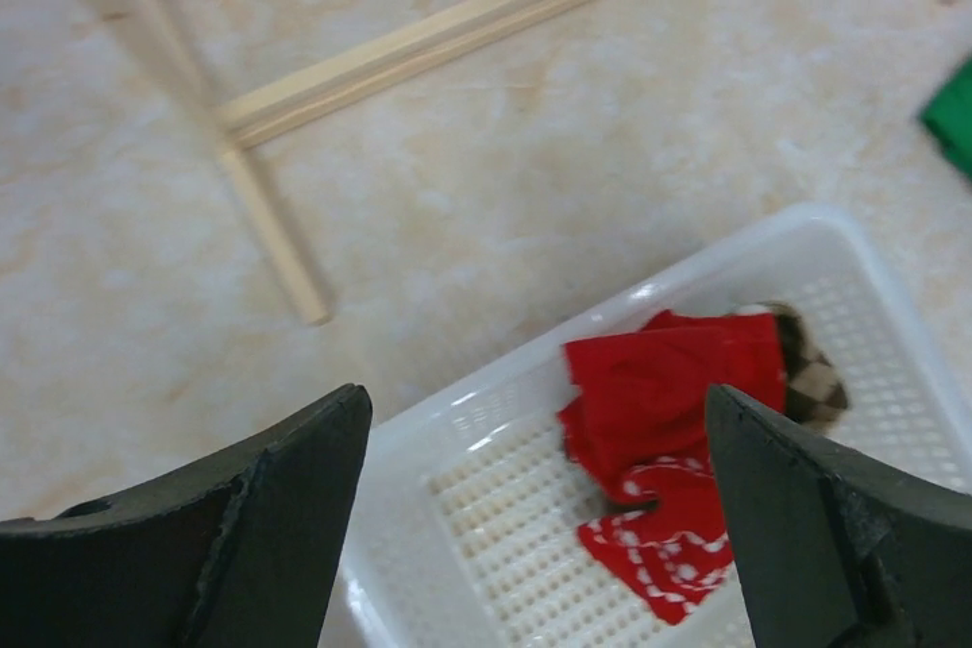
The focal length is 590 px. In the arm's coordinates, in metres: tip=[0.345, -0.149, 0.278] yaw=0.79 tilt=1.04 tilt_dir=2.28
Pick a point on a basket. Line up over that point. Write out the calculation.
Basket: at (473, 573)
Going straight down, the gripper lands at: (490, 413)
Gap right in the image ≈ -0.006 m
Gap up in the image ≈ -0.105 m
Image right, in the arm's axes = (cos(yaw), sin(yaw)) = (cos(0.79), sin(0.79)) = (0.704, 0.710)
Image up, in the arm's axes = (-sin(yaw), cos(yaw)) = (-0.710, 0.704)
Move = gap right × image right + gap up × image up = -0.006 × (0.704, 0.710) + (-0.105) × (-0.710, 0.704) = (0.070, -0.078) m
Target = tip + move = (0.345, -0.149) + (0.070, -0.078) = (0.415, -0.227) m
Length of the move = √(0.070² + (-0.078)²) = 0.105 m
Lined up to begin with (within 0.02 m)? 0.105 ≥ 0.02, so no
